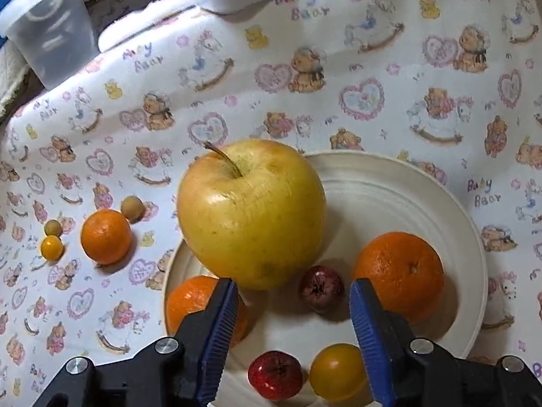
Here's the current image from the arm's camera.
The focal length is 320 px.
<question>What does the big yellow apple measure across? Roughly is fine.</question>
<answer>Approx. 8 centimetres.</answer>
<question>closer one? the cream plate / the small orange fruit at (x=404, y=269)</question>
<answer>The small orange fruit.</answer>
